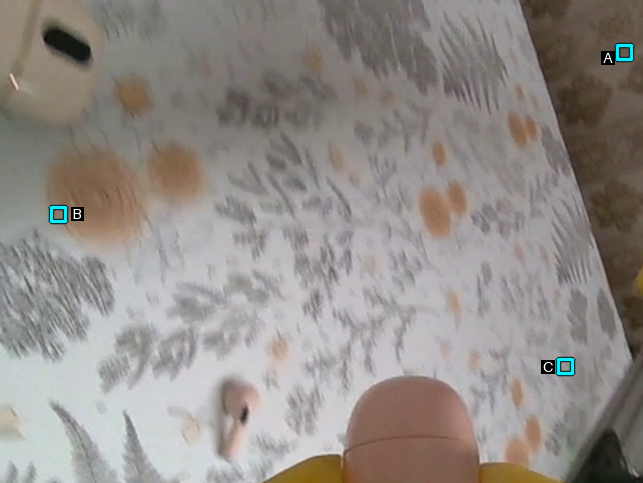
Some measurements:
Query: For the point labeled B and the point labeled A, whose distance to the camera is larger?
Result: the point labeled A
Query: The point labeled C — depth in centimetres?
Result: 57.0 cm
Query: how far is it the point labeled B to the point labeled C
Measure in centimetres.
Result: 47.6 cm
